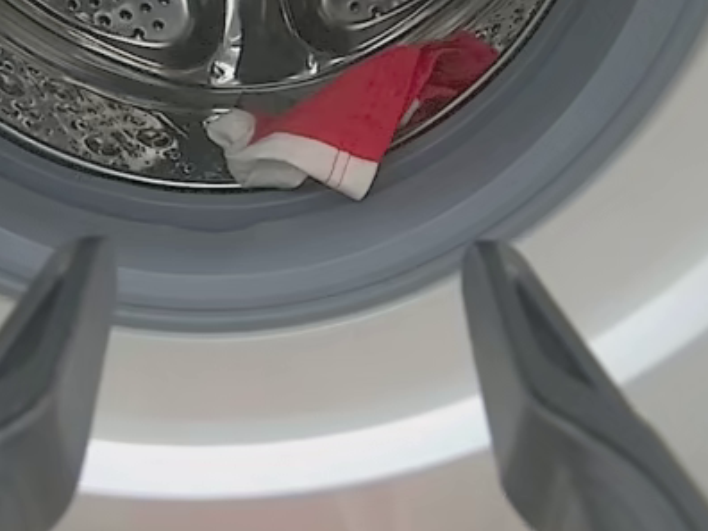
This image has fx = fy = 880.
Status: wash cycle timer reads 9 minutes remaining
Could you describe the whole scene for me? The camera looks into the open front of a washing machine, with its shiny metal drum and grey rubber seal in view. A red and white piece of fabric lies at the bottom of the drum, partly over the rim. Two grey gripper fingers reach in from the lower left and right.
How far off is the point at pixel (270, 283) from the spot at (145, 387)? about 2.7 inches
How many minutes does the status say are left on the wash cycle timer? The status says 9 minutes are remaining.
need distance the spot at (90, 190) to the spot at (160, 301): about 2.0 inches
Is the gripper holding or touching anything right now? No, nothing.
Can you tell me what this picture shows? It shows a robot gripper in front of an open washing machine with a red and white cloth lying at the edge of the drum.
